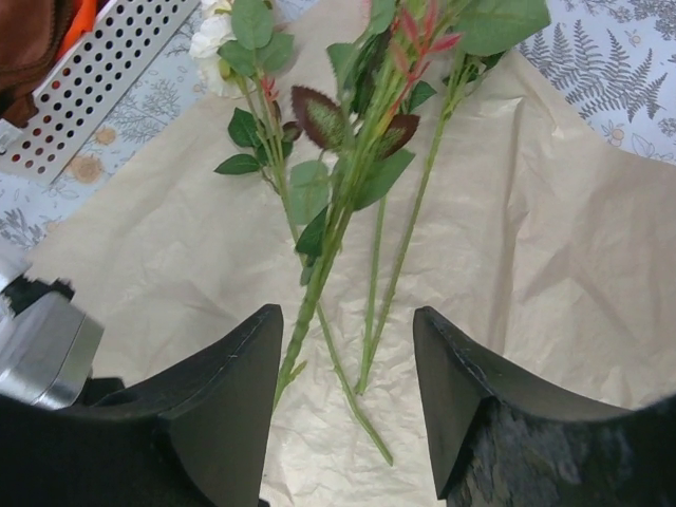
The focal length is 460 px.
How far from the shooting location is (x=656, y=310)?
274mm

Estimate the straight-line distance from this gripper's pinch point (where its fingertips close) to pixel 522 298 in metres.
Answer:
0.225

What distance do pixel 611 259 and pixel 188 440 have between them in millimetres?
330

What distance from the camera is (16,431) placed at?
38 millimetres

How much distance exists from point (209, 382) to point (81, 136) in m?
0.470

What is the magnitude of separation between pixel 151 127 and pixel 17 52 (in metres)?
0.120

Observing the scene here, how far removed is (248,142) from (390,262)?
0.177m

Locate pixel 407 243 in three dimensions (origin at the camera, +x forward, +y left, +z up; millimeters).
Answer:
(407, -62, 9)

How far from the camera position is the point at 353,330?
404mm

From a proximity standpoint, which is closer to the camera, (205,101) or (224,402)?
(224,402)

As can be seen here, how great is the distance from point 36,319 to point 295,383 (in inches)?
10.58

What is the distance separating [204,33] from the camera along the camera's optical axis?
0.420 meters

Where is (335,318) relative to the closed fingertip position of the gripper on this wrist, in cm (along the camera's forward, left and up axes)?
(25.8, 0.5, -3.8)

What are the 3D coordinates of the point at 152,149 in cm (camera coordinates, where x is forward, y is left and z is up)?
(46.1, 18.5, 10.4)

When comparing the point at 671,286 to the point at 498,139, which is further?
the point at 498,139

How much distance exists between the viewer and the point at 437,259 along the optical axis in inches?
15.91

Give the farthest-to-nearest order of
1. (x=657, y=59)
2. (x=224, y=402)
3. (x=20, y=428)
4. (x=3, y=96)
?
(x=657, y=59), (x=3, y=96), (x=224, y=402), (x=20, y=428)

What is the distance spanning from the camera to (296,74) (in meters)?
0.458

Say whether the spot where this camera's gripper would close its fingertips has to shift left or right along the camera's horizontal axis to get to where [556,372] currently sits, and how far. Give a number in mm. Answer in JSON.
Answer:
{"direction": "right", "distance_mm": 142}

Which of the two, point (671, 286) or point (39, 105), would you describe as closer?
point (671, 286)

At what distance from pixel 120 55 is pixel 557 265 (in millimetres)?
439

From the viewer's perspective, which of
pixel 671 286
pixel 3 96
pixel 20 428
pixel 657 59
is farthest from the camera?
pixel 657 59

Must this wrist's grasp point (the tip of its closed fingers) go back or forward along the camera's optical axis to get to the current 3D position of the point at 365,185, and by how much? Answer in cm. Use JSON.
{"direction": "forward", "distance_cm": 3.2}

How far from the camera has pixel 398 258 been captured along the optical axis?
408 mm

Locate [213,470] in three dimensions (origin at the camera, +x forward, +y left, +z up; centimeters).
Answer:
(7.8, 2.1, -3.7)

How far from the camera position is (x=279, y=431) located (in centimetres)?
39.4

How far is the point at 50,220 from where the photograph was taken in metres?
0.461
